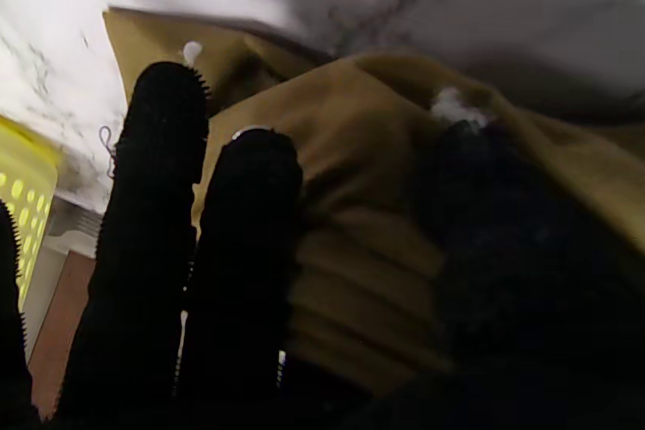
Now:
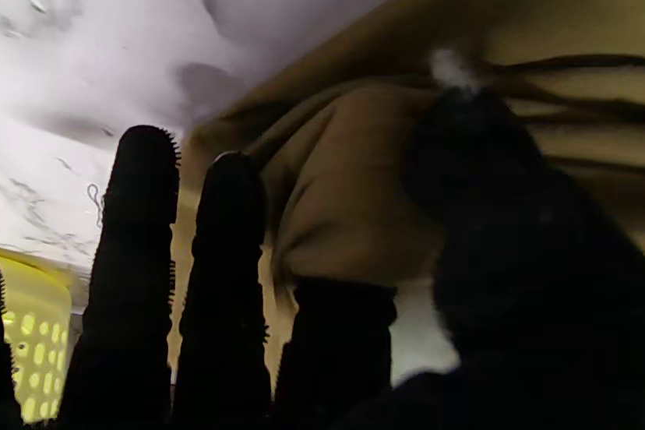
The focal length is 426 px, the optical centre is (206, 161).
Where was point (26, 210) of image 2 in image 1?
[35, 80]
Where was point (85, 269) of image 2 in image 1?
[77, 155]
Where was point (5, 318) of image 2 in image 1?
out of view
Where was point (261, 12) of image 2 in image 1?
out of view
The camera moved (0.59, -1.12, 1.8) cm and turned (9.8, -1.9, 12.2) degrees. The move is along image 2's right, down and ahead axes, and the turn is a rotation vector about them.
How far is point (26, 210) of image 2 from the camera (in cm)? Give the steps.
Match in image 1: (35, 80)
Lens distortion: small
Corrected for the turn = (35, 80) rotated by (-9.8, 1.9, -12.2) degrees = (48, 189)
Parallax in x = 48 − 26 = 22 px
Pixels from centre = 48 − 206 = -158 px
Depth = (focal length × move right − pixels from centre × move ahead) / parallax = (426 × 0.59 − (-158) × 1.8) / 22 = (251.34 − (-284.4)) / 22 = 535.74 / 22 = 24.4 cm
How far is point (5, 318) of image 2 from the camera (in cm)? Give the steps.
Match in image 1: out of view, so can't triangulate
Depth ≈ 29.5 cm
